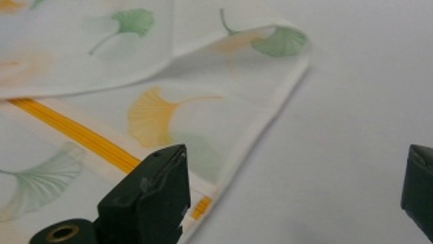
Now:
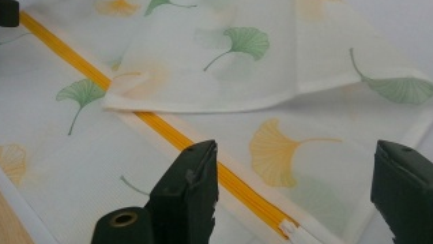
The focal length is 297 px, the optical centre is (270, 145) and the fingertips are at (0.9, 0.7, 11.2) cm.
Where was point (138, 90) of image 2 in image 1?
[15, 79]
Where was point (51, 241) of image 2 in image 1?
out of view
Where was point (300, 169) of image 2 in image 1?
[178, 128]
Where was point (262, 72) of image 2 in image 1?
[145, 47]
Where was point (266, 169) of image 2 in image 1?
[143, 133]
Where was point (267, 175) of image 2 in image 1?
[144, 137]
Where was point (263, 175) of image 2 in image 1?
[140, 138]
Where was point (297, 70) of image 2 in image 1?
[173, 36]
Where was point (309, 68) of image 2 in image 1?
[184, 33]
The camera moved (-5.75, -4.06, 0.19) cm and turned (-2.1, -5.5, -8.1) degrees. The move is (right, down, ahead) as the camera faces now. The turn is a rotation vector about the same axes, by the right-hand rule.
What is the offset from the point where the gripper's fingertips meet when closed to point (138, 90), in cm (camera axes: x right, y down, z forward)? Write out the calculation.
In image 1: (15, 79)
Lens distortion: small
With the camera's turn undone = (15, 79) rotated by (2.1, 5.5, 8.1) degrees = (70, 41)
Parallax in x = 70 - 138 = -68 px
Pixels from centre = 70 - 270 = -200 px
Depth = (focal length * move right - pixels from centre * move ahead) / parallax = (297 * (-5.75) - (-200) * 0.19) / (-68) = (-1707.75 - (-38)) / (-68) = -1669.75 / (-68) = 24.6 cm
Right of the camera = (x - centre x) * depth / focal length = (138 - 270) * 24.6 / 297 = -10.9 cm
Down from the camera = (y - centre y) * depth / focal length = (90 - 145) * 24.6 / 297 = -4.6 cm
Offset = (right, down, depth) - fingertips = (-10.9, -4.6, 24.6) - (0.9, 0.7, 11.2) = (-11.8, -5.3, 13.4) cm
Would the fingertips close on that exact spot? no
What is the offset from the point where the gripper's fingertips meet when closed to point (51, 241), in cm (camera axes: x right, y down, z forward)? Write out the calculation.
In image 1: out of view, so can't triangulate
Depth by eye ~ 18.1 cm
Right of the camera ~ -13.5 cm
Down from the camera ~ 5.9 cm
Offset = (right, down, depth) - fingertips = (-13.5, 5.9, 18.1) - (0.9, 0.7, 11.2) = (-14.4, 5.2, 6.9) cm
Would the fingertips close on that exact spot? no
